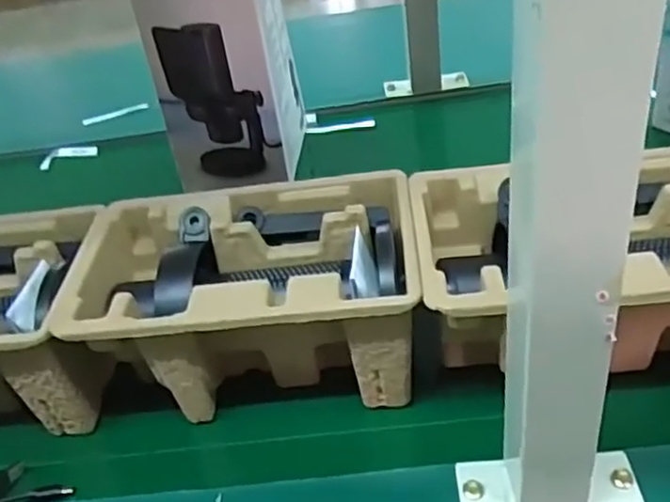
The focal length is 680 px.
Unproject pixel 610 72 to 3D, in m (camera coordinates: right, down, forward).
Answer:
(0.093, -0.060, 0.229)

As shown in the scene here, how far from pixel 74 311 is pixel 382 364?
19.5cm

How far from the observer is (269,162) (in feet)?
2.20

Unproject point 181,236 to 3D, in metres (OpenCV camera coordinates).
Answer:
(-0.112, -0.011, 0.492)

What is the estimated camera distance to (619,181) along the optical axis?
9.68 inches

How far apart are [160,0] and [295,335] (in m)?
0.33

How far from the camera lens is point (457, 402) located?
19.07 inches

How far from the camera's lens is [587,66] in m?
0.23

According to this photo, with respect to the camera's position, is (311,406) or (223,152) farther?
(223,152)

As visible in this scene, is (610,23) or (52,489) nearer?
(610,23)

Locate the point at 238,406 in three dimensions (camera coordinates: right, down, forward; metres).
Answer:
(-0.069, 0.112, 0.486)

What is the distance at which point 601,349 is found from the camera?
0.973ft

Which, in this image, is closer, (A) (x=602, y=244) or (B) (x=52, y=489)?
(A) (x=602, y=244)

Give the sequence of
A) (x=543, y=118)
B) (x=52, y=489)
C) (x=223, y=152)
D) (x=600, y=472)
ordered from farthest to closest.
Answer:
(x=223, y=152) → (x=52, y=489) → (x=600, y=472) → (x=543, y=118)

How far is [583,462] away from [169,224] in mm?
322

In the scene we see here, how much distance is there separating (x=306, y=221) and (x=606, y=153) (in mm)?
282

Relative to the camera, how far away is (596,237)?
26.3 centimetres

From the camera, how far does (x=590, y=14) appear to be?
0.738 feet

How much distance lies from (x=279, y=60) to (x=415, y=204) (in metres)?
0.30

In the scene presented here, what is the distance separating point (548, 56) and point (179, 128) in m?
0.49

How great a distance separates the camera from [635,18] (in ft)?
0.70

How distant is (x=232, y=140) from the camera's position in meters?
0.67

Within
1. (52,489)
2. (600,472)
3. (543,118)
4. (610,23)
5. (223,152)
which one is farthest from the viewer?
(223,152)
